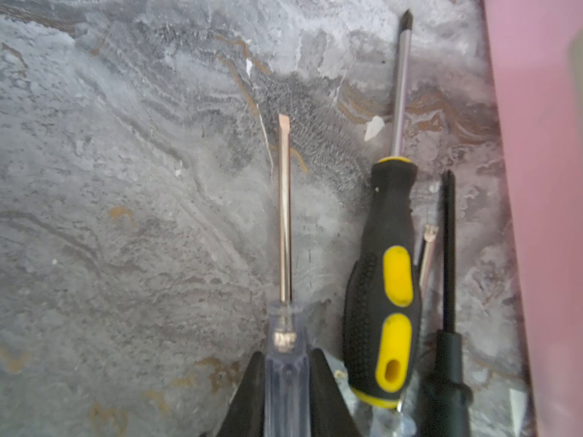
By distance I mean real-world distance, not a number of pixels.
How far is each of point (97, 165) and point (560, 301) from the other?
0.614 feet

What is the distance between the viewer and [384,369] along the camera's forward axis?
79mm

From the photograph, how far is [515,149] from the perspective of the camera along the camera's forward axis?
0.363ft

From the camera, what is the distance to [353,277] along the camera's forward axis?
0.093 meters

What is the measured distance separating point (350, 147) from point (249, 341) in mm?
90

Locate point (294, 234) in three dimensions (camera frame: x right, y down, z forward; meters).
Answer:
(0.001, 0.007, 0.105)

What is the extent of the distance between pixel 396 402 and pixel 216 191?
98mm

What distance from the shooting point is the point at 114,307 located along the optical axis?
0.094 meters

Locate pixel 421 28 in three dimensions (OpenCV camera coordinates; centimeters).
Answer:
(6.4, -8.7, 12.5)

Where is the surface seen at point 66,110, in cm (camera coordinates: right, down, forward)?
(-9.3, -4.2, 10.0)

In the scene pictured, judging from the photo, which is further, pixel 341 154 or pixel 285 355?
pixel 341 154

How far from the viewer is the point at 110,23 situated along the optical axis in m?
0.107

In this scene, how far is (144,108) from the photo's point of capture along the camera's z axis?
104mm

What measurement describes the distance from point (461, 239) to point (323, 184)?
68mm

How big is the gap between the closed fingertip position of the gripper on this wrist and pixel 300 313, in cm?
2.0

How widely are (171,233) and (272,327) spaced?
0.054m

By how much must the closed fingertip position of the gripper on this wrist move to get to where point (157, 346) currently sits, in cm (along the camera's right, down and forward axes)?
(-5.0, -0.6, 0.1)

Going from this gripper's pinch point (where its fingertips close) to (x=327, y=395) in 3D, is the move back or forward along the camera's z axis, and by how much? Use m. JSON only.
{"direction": "back", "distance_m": 0.023}

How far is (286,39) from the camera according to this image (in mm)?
116

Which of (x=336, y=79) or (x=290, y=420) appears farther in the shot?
(x=336, y=79)

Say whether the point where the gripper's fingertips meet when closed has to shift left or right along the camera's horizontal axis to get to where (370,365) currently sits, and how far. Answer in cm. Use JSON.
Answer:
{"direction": "right", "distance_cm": 2.8}

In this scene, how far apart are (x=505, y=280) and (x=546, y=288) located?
0.051ft

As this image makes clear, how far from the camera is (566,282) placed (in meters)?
0.091

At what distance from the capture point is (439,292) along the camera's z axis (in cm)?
11.0
